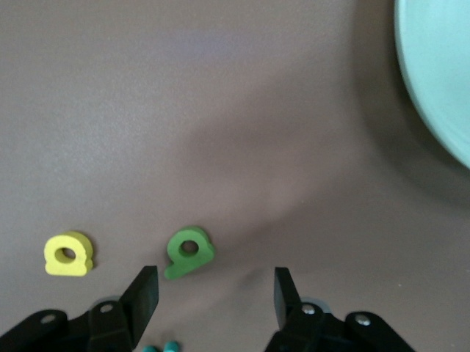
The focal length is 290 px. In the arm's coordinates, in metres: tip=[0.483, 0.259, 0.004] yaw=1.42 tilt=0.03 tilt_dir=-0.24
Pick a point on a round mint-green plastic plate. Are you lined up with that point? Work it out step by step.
Round mint-green plastic plate: at (431, 27)
Going straight down, the gripper lands at: (219, 269)
Offset right in the image: about 0.115 m
Offset up in the image: about 0.138 m
Image right, in the arm's axes = (cos(yaw), sin(yaw)) = (cos(1.42), sin(1.42)) = (0.150, 0.989)
Image up, in the arm's axes = (-sin(yaw), cos(yaw)) = (-0.989, 0.150)
Move = offset right * image right + offset up * image up = 0.115 * (0.150, 0.989) + 0.138 * (-0.989, 0.150) = (-0.119, 0.134) m
Goal = tip + move = (0.483, 0.259) + (-0.119, 0.134) = (0.364, 0.393) m
Length of the move = sqrt((-0.119)^2 + 0.134^2) = 0.179 m
Lined up (within 0.02 m)? 0.179 >= 0.02, so no
